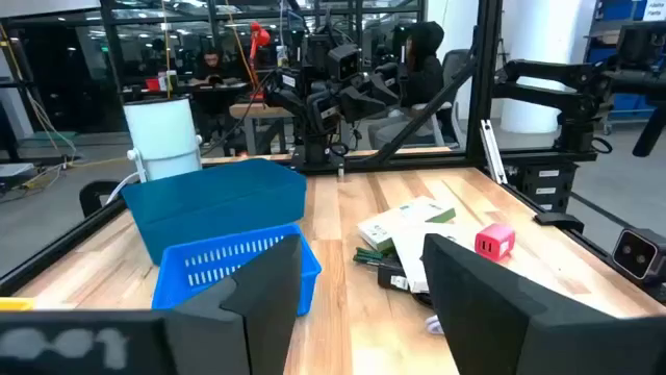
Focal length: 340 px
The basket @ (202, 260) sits 333 millimetres from the gripper's fingertips.
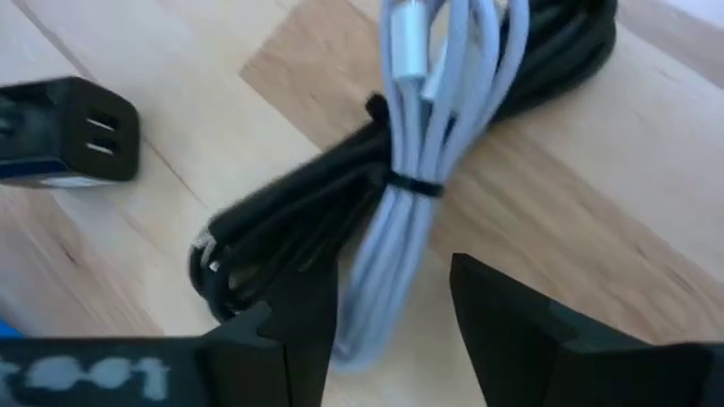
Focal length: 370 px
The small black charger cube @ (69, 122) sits 115 millimetres from the gripper's fingertips.
